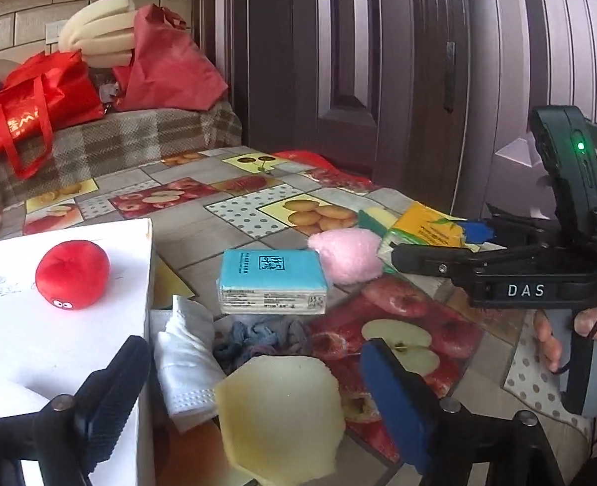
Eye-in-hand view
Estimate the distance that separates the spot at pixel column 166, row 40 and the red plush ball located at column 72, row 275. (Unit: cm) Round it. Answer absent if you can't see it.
73 centimeters
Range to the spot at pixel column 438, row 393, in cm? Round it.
18 centimeters
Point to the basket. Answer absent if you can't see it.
absent
